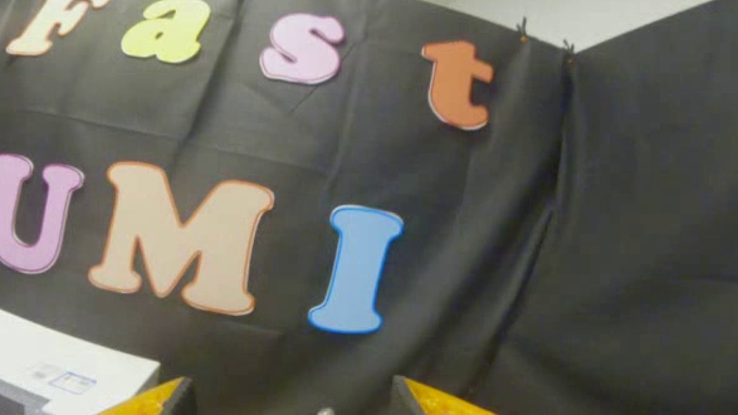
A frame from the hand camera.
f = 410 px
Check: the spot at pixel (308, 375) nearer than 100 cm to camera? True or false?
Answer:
True
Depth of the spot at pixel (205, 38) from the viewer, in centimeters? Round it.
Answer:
84 cm
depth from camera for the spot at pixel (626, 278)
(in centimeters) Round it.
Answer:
69 cm
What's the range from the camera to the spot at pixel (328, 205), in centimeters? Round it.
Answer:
86 cm
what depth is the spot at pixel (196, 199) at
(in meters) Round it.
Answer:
0.79 m
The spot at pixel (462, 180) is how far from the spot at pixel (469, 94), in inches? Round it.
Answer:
10 in
